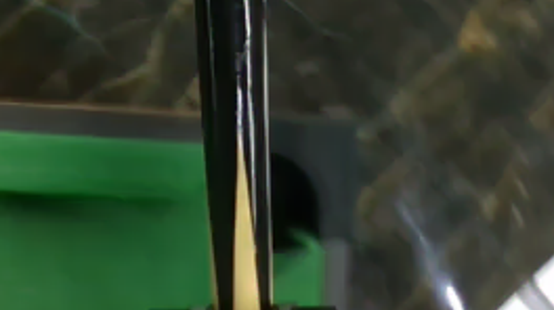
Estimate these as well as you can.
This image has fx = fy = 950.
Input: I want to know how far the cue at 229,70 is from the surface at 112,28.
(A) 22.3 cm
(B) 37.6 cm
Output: A
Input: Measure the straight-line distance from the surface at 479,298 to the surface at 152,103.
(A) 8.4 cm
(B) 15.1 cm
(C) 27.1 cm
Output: B
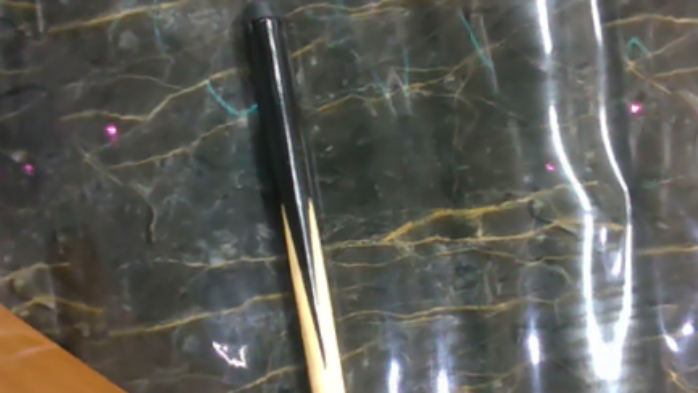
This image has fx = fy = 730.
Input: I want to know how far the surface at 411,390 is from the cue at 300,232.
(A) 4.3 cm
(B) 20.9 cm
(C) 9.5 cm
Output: C
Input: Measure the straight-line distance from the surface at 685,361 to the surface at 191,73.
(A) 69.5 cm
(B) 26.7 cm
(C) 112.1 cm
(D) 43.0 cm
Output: B
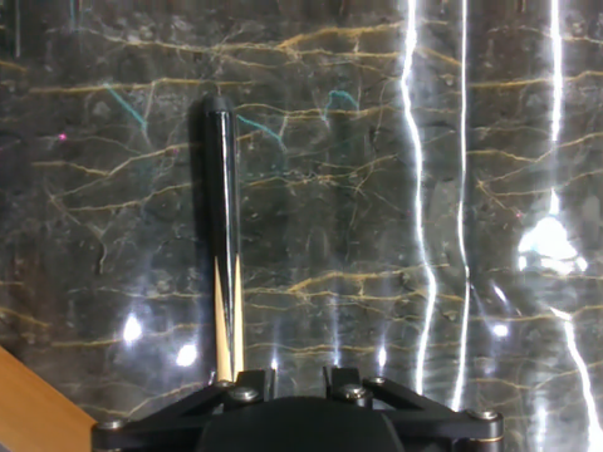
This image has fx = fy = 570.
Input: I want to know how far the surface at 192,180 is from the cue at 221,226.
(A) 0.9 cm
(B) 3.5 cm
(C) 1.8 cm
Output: B
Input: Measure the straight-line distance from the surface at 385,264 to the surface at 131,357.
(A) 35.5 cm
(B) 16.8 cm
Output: B
